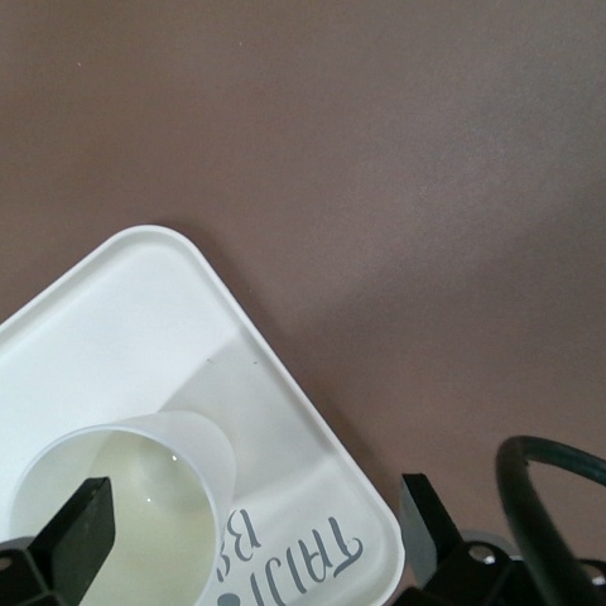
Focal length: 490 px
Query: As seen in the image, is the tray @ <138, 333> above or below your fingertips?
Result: Above.
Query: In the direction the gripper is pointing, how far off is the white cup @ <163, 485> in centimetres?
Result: 8.0cm.
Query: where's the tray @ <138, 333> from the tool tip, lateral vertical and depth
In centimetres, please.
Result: 6.6cm to the left / 3.4cm up / 9.4cm forward.
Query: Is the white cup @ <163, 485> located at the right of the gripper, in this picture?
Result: No.
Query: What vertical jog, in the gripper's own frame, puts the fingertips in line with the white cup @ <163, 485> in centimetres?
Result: 4.2cm down.
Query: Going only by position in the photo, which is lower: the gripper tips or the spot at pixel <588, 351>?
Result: The gripper tips.
